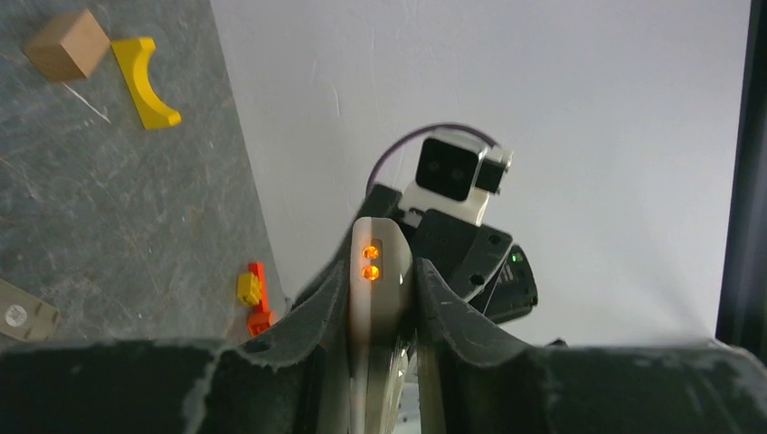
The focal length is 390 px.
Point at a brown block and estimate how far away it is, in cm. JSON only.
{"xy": [68, 47], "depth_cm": 24.5}
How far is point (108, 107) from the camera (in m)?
0.313
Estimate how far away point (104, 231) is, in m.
0.286
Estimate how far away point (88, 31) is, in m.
0.265
